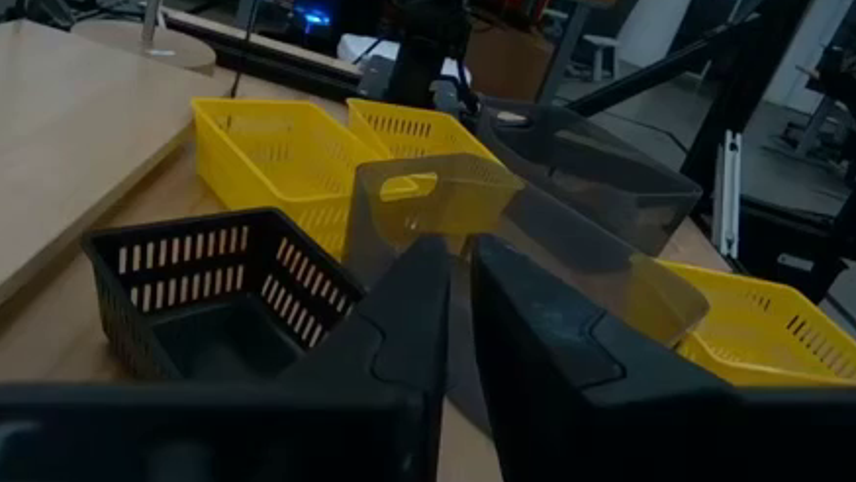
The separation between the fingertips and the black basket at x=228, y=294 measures 306mm.
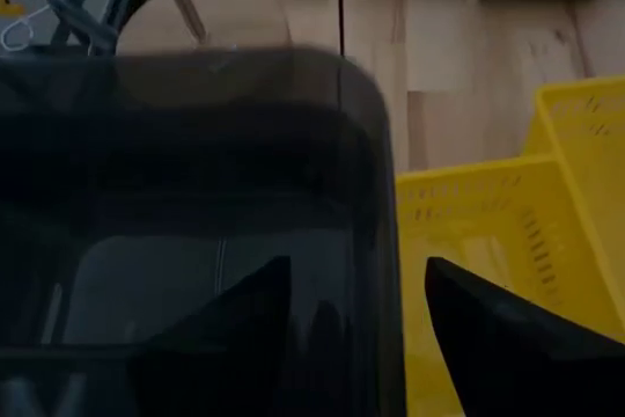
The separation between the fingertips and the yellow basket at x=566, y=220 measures 156mm.
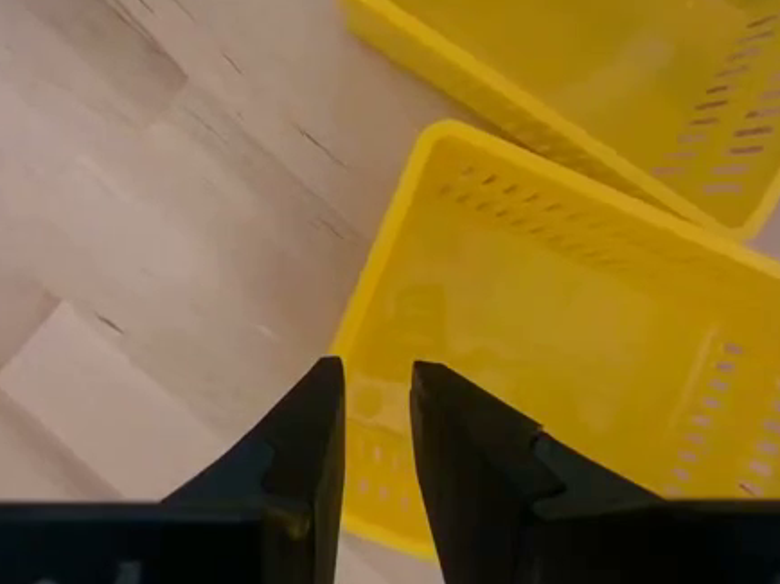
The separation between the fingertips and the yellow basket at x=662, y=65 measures 186mm.
